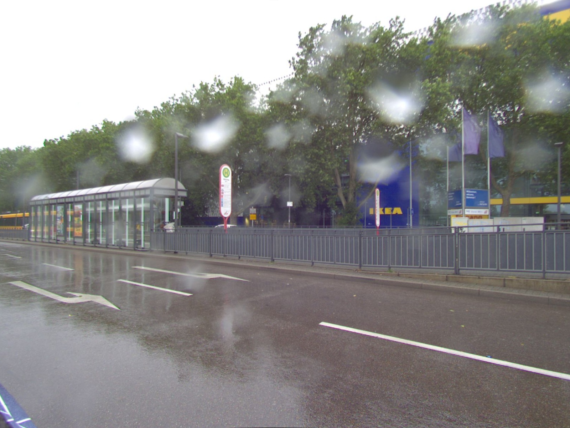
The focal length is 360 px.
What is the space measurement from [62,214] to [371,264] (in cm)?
2017

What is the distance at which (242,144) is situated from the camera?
42.1 metres

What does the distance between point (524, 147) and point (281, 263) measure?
122 feet

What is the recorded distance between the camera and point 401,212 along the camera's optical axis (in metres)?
58.3

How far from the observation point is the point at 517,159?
33149 millimetres

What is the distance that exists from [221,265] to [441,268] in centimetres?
620

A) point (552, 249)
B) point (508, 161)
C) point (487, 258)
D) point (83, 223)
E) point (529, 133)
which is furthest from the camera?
point (508, 161)

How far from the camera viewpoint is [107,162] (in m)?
53.0

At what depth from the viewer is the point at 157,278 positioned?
559 inches

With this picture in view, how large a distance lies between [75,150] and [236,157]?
1266 inches

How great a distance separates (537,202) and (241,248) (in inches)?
1915

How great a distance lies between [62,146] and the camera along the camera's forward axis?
63754mm

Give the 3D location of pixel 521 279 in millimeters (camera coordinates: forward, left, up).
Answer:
(6481, -4235, -1137)

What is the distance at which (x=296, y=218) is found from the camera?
59.7 meters

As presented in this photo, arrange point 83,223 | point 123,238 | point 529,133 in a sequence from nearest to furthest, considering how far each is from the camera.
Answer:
point 123,238
point 83,223
point 529,133

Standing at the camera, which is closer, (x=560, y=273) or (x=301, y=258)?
(x=560, y=273)

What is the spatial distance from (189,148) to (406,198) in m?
35.1

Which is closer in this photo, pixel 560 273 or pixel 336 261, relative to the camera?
pixel 560 273

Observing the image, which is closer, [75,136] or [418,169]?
[418,169]

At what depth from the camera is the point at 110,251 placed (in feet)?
52.3

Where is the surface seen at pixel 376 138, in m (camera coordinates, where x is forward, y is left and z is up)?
(28.18, -7.22, 5.80)

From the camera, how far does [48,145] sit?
58431 millimetres

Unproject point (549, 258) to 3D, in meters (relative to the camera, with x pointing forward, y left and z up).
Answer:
(6.37, -4.64, -0.75)
